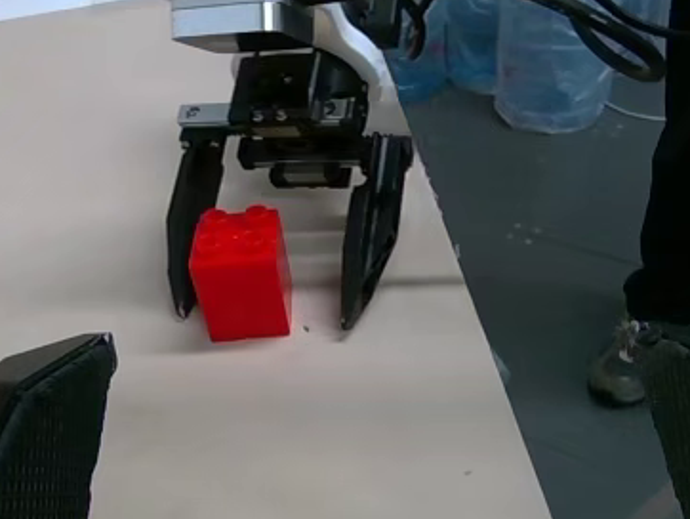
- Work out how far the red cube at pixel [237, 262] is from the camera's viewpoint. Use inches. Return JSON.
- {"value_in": 10.3}
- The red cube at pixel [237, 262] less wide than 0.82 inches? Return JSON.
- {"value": false}
